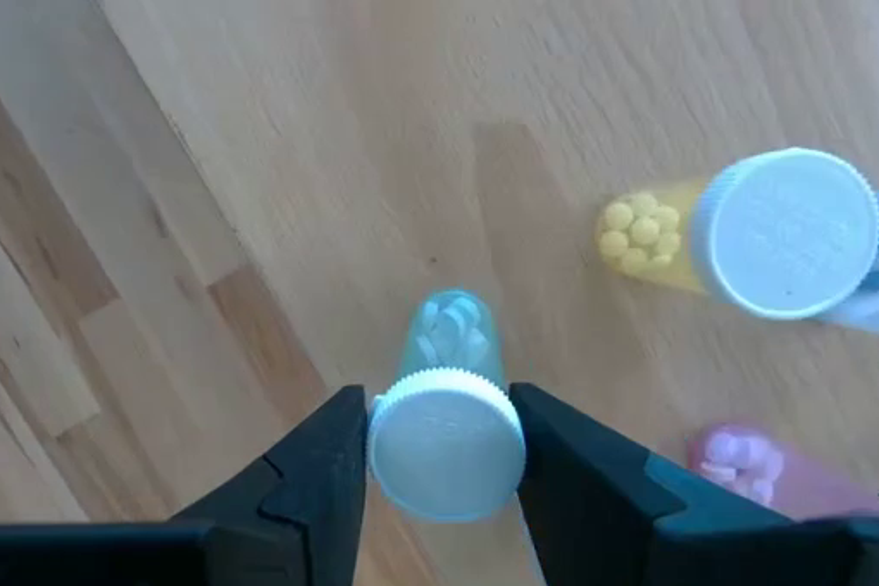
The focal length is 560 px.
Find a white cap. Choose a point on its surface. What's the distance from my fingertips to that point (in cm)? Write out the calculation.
Where the fingertips would meet: pixel (446, 405), depth ~ 10.9 cm
White cap: pixel (443, 445), depth ~ 8.8 cm
Ahead = object depth - fingertip depth = 8.8 - 10.9 = -2.1 cm
Right of the fingertips ~ -0.2 cm
Down from the fingertips ~ 0.3 cm
Distance = sqrt(ahead**2 + right**2 + down**2) = sqrt((-2.1)**2 + (-0.2)**2 + 0.3**2) = 2.1 cm
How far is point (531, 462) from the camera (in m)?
0.091
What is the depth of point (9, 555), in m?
0.034
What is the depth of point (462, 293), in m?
0.145
